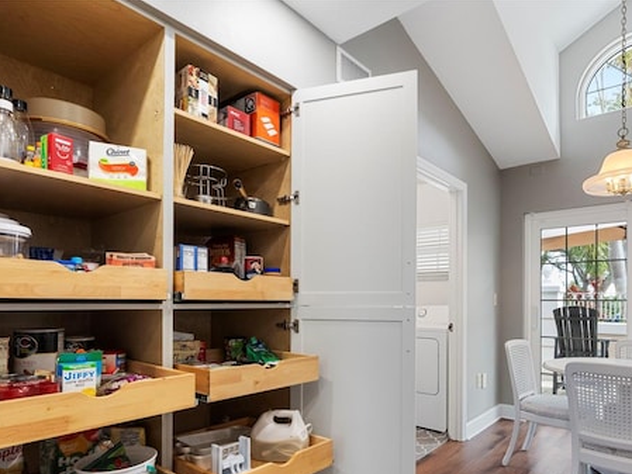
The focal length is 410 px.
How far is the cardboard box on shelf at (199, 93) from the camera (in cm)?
151.8
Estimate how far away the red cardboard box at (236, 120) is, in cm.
169.1
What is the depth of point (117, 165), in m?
1.306
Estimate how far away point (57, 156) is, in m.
1.208
